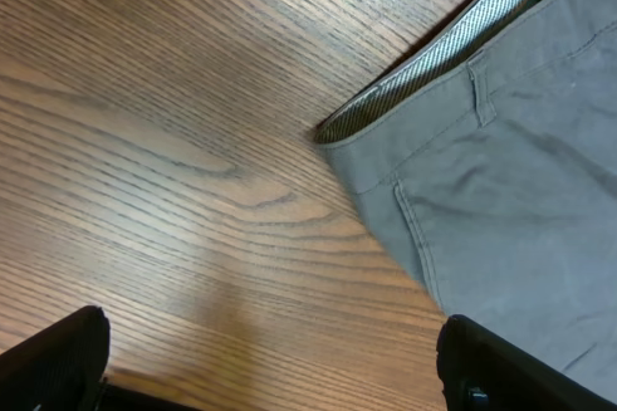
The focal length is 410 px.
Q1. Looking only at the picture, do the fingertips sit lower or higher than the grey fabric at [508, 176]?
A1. Lower

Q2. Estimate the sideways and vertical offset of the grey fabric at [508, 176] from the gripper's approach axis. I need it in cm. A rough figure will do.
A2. Right: 15 centimeters, then down: 4 centimeters

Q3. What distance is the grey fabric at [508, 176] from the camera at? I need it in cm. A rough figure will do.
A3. Around 26 centimeters

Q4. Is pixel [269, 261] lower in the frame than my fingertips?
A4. No

